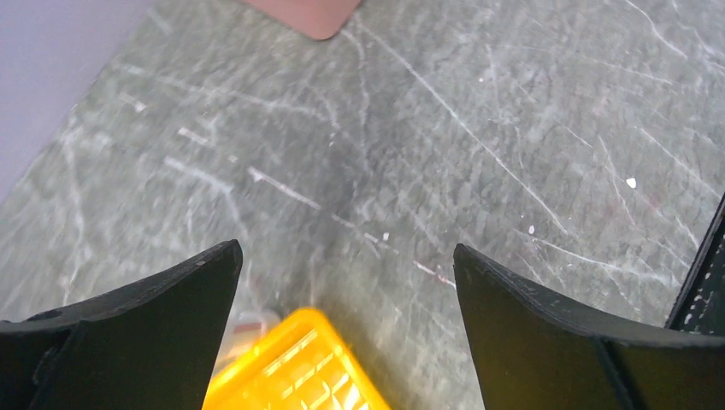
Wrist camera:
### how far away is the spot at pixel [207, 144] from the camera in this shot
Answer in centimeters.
44.0cm

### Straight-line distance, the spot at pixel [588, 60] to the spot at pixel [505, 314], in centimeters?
40.6cm

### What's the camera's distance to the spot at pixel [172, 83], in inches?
18.5in

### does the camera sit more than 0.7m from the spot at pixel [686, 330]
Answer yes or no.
No

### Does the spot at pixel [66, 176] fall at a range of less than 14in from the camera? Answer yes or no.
No

